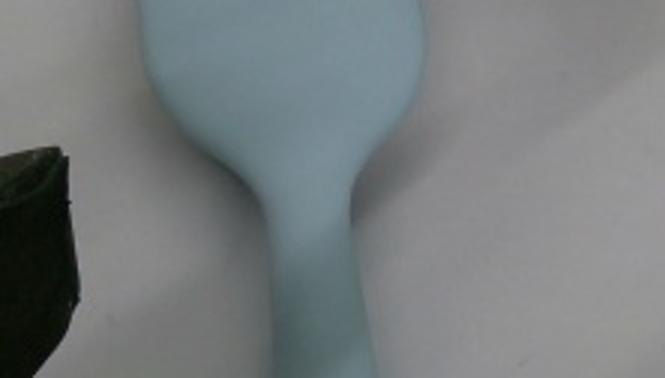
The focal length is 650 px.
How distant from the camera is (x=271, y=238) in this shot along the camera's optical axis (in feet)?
0.509

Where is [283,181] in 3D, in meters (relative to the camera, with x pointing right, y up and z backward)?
(-0.011, 0.002, -0.154)

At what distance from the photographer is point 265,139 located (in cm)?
15.4

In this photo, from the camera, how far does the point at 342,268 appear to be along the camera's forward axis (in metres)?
0.153

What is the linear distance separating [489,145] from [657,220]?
5.7cm

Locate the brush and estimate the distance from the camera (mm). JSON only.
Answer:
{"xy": [292, 82], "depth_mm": 155}

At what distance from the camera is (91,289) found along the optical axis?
17.1 cm

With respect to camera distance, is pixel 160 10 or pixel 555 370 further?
pixel 555 370

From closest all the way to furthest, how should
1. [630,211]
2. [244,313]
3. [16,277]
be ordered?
[16,277], [244,313], [630,211]

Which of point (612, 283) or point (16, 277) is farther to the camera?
point (612, 283)

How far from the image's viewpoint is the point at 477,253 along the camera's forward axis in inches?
7.38

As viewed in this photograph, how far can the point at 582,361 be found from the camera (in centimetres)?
18.4

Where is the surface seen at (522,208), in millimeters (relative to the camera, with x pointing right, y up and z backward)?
(57, -6, -193)

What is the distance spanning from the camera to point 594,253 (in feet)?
0.630

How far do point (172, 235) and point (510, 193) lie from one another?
98 millimetres

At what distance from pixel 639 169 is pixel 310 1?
0.118 meters

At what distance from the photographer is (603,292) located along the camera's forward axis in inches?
7.46
